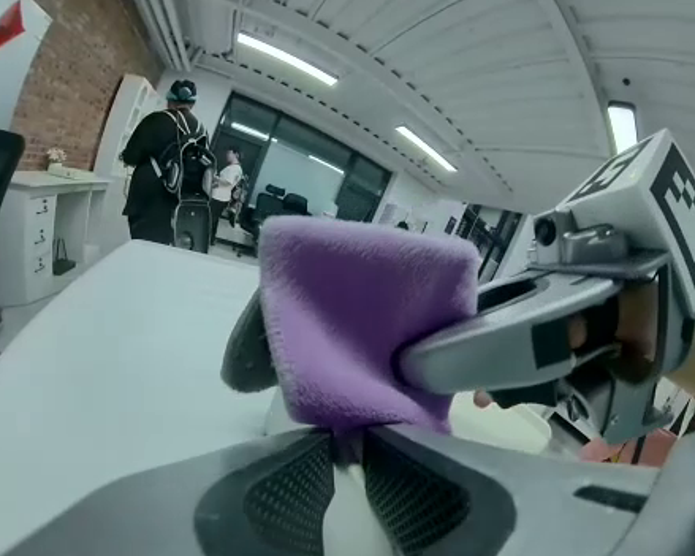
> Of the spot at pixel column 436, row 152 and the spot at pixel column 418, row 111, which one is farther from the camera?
The spot at pixel column 436, row 152
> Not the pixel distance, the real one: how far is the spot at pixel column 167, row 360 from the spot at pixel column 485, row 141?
4.05m
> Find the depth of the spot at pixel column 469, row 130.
2.92m
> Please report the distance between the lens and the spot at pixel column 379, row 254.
0.10m
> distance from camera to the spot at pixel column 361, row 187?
4.99m
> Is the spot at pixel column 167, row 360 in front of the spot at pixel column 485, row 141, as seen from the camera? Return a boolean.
True
